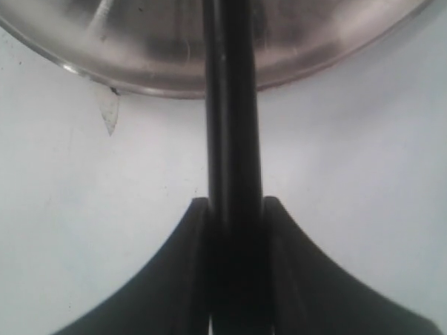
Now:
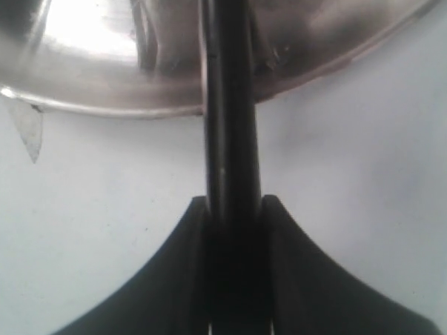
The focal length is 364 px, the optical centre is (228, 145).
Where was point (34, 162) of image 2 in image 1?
[110, 135]
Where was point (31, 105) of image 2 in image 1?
[111, 89]
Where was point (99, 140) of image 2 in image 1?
[163, 118]
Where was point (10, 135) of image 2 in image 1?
[93, 113]
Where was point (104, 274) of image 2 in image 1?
[160, 230]
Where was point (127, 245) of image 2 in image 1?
[180, 206]
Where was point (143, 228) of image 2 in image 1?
[194, 192]
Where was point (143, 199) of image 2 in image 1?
[195, 168]
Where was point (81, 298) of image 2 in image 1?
[140, 249]
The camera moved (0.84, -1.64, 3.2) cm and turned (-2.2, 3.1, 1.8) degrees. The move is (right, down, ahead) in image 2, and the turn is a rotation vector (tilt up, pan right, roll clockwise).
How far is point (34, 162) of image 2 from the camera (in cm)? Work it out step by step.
In image 1: (110, 135)
Lens distortion: small
Without the rotation = (110, 135) rotated by (2.2, -3.1, -1.8) degrees = (87, 125)
Parallax in x = 87 − 34 = 53 px
Pixels from centre = 87 − 228 = -141 px
Depth = (focal length × move right − pixels from centre × move ahead) / parallax = (364 × 0.84 − (-141) × 3.2) / 53 = (305.76 − (-451.2)) / 53 = 756.96 / 53 = 14.3 cm
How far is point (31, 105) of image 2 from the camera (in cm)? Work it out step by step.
In image 1: (111, 89)
Lens distortion: small
Without the rotation = (111, 89) rotated by (2.2, -3.1, -1.8) degrees = (86, 77)
Parallax in x = 86 − 31 = 55 px
Pixels from centre = 86 − 228 = -142 px
Depth = (focal length × move right − pixels from centre × move ahead) / parallax = (364 × 0.84 − (-142) × 3.2) / 55 = (305.76 − (-454.4)) / 55 = 760.16 / 55 = 13.8 cm
